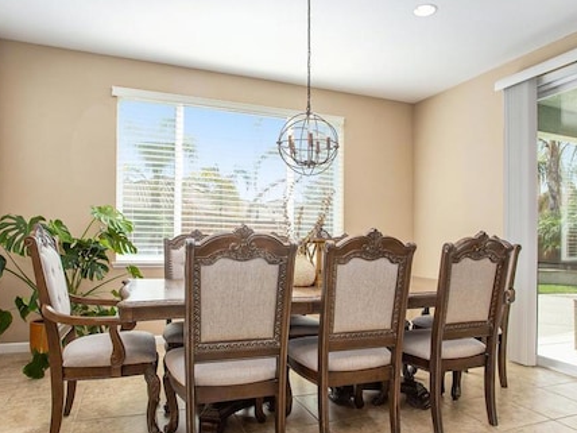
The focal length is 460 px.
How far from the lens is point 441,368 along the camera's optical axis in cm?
242

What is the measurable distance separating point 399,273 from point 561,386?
200 centimetres

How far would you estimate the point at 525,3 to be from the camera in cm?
329

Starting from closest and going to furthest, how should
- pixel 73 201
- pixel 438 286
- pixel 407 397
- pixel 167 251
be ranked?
pixel 438 286 < pixel 407 397 < pixel 167 251 < pixel 73 201

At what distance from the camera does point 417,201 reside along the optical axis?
554 centimetres

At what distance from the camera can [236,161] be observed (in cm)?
487

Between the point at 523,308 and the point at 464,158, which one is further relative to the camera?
the point at 464,158

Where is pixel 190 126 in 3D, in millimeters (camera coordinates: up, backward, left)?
(903, -4717, 981)

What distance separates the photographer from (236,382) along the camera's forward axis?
2.01 m

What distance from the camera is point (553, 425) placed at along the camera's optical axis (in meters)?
2.51

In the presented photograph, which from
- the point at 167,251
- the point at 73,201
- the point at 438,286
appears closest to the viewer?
the point at 438,286

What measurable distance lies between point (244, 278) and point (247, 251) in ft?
0.39

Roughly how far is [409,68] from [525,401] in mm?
3191

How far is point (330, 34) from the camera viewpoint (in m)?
3.89

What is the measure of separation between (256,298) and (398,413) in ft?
3.32

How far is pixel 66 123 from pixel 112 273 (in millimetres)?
1429

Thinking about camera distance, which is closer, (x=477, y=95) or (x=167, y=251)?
(x=167, y=251)

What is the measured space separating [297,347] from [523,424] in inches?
55.7

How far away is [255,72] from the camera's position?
479 centimetres

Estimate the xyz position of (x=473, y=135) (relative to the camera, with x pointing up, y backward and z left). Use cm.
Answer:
(82, -466, -191)

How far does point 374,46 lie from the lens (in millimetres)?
4107

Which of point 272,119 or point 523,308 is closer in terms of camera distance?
point 523,308

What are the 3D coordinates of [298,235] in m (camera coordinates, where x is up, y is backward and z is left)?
(-0.21, -4.79, -0.11)
